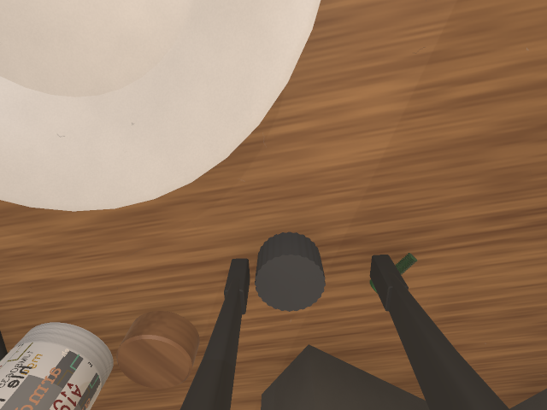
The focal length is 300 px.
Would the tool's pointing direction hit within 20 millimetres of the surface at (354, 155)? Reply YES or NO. NO
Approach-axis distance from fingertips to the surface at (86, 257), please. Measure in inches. 0.4 inches
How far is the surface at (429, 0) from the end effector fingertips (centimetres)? 12.4 centimetres
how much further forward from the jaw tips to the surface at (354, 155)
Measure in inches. 0.4 inches
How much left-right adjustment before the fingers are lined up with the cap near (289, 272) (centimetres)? 1.1 centimetres left
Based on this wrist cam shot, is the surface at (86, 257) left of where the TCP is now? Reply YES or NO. YES
